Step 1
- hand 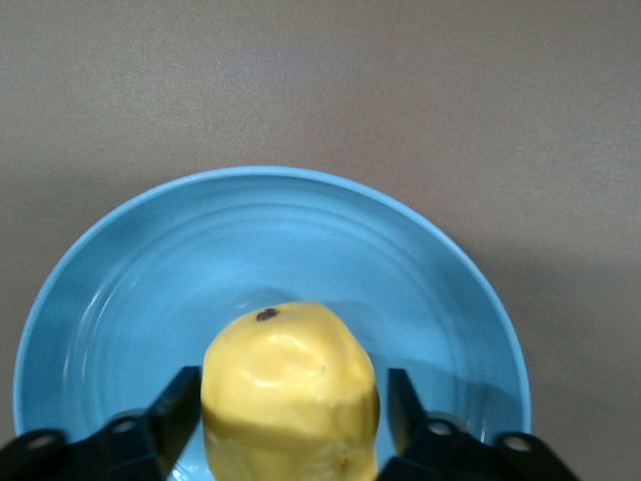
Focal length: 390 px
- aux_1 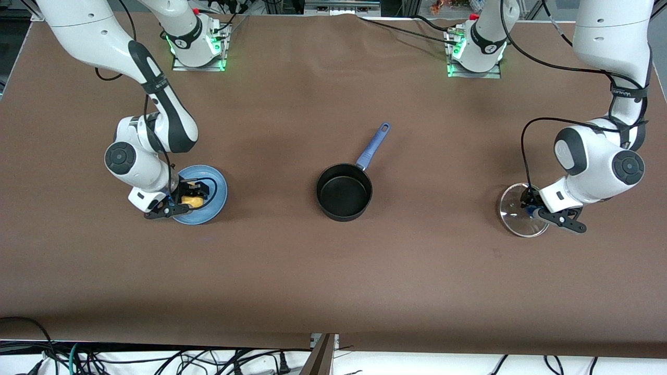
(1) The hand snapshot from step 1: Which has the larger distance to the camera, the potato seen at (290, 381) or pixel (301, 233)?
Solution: Pixel (301, 233)
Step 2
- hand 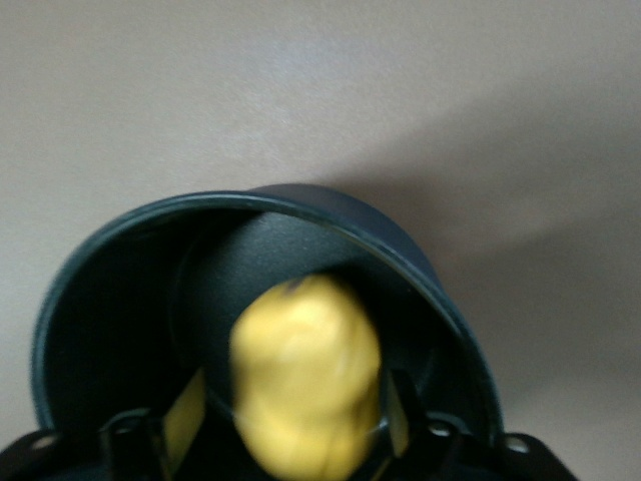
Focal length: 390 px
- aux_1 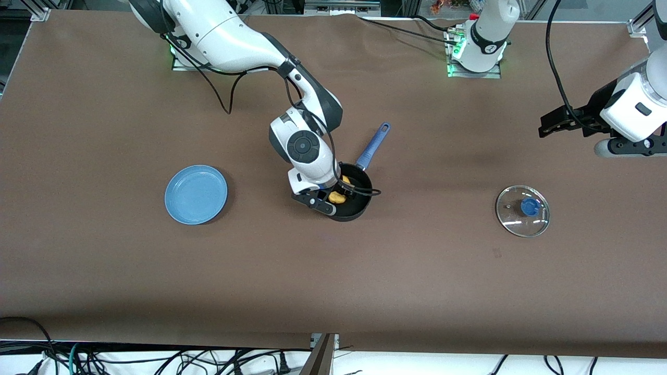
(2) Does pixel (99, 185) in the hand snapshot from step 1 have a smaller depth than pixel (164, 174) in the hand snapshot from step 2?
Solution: Yes
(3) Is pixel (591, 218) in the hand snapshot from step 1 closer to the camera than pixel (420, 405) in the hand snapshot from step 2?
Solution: No
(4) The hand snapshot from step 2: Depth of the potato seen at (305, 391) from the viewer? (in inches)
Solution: 5.9 in
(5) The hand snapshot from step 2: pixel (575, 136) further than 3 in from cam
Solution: Yes
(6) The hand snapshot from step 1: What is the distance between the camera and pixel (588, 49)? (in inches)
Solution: 5.8 in
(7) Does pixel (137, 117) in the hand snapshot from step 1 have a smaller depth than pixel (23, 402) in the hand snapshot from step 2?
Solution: Yes
